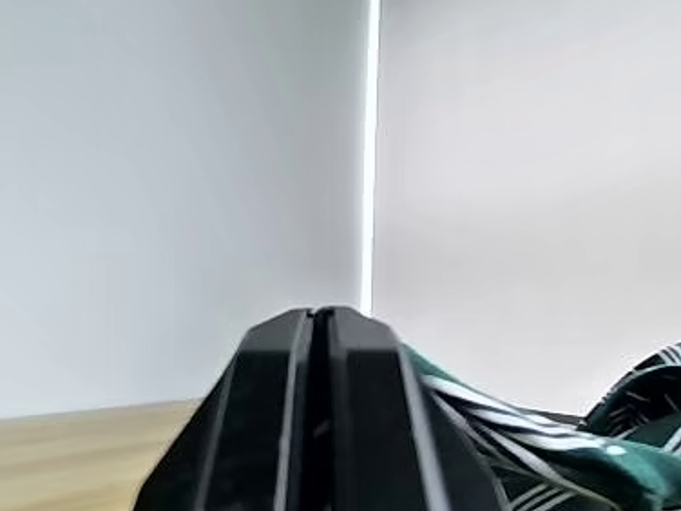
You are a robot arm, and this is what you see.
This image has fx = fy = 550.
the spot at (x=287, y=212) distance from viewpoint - 101.1 cm
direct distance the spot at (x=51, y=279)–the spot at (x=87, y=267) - 5.1 cm
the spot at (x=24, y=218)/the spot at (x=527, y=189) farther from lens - The spot at (x=527, y=189)
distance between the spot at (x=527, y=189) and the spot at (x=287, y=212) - 42.3 cm
